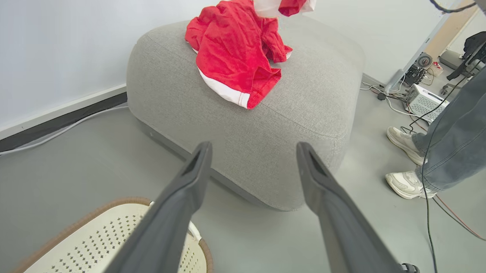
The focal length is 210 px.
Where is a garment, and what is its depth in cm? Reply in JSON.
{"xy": [232, 37], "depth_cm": 38.2}
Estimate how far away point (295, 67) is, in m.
0.473
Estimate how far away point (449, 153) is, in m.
0.678
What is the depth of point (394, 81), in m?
1.388
